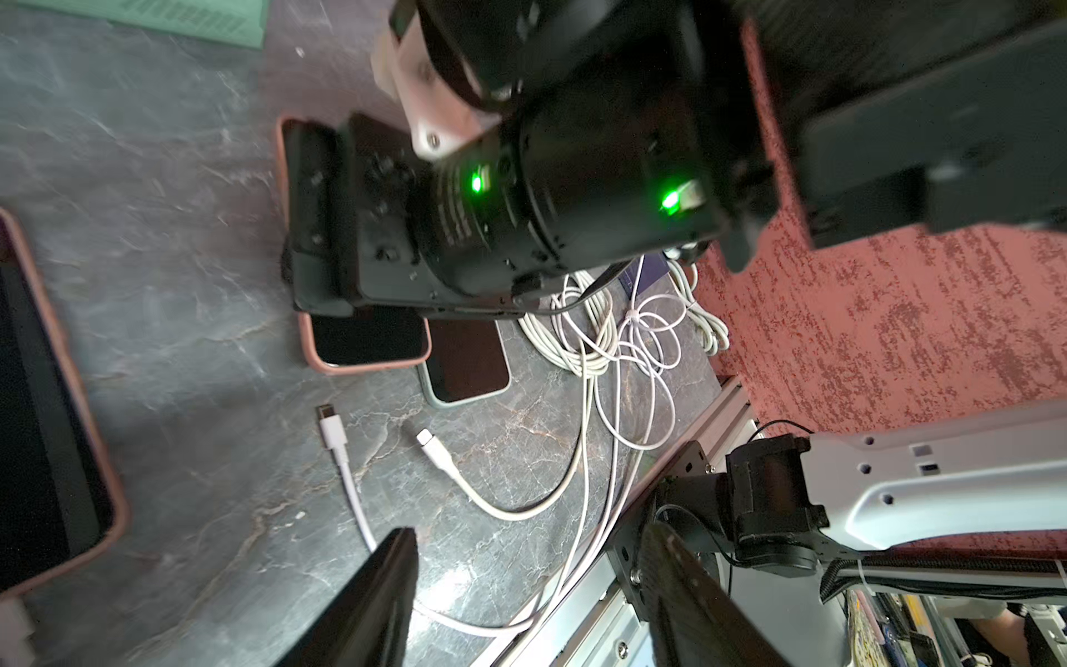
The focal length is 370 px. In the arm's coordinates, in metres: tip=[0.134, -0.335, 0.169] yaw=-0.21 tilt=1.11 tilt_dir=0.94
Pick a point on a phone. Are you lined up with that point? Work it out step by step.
Phone: pixel (464, 373)
Spot straight below the gripper: (345, 543)
Gap right in the picture: about 0.061 m
Gap up in the picture: about 0.104 m
Picture right, in the arm's axes = (cos(yaw), sin(yaw)) = (cos(-0.21), sin(-0.21)) = (0.978, -0.208)
Picture up, in the arm's axes = (-sin(yaw), cos(yaw)) = (0.208, 0.978)
Move = gap right * picture right + gap up * picture up = 0.061 * (0.978, -0.208) + 0.104 * (0.208, 0.978) = (0.081, 0.089) m
Target = tip + move = (0.134, -0.335) + (0.081, 0.089) = (0.215, -0.246) m
Distance to move = sqrt(0.081^2 + 0.089^2) = 0.120 m
Lined up (within 0.02 m)? 0.120 >= 0.02, so no
